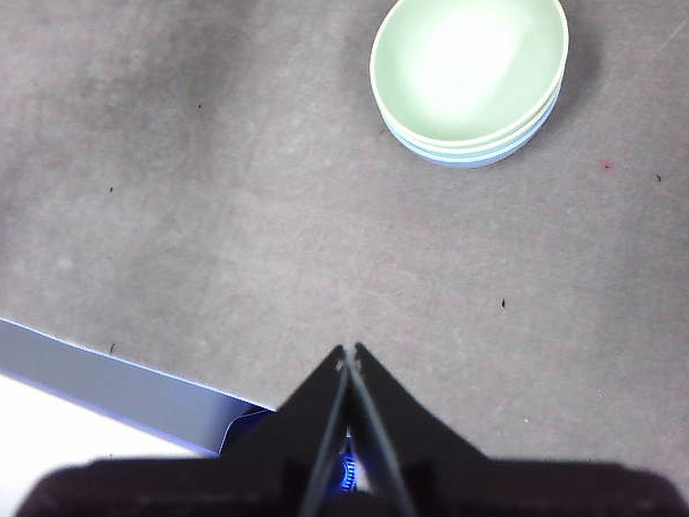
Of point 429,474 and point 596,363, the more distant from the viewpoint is point 596,363.
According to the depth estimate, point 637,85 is 16 inches from the camera.
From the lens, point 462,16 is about 16 inches away.
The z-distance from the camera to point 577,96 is 16 inches.
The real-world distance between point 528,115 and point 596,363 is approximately 7 inches.
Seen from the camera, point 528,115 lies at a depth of 14 inches.
